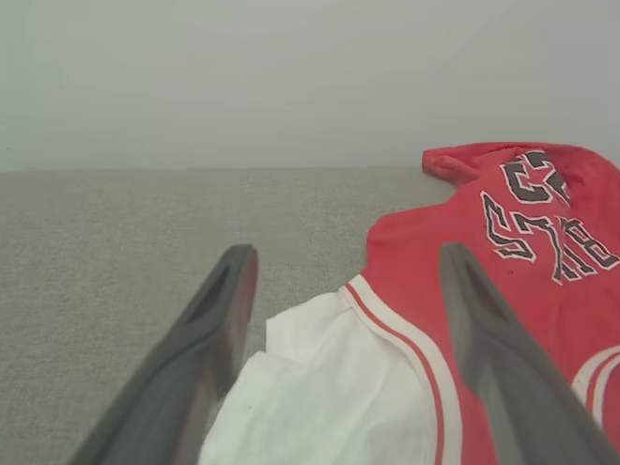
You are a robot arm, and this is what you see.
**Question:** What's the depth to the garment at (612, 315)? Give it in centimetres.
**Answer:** 27.9

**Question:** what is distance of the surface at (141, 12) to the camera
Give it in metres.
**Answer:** 0.549

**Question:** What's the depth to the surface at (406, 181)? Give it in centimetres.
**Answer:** 45.0

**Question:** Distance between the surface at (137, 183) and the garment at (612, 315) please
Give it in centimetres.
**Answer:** 39.3

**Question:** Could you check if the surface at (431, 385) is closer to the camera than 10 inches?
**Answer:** Yes

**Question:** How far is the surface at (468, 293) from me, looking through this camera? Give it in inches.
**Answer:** 3.3

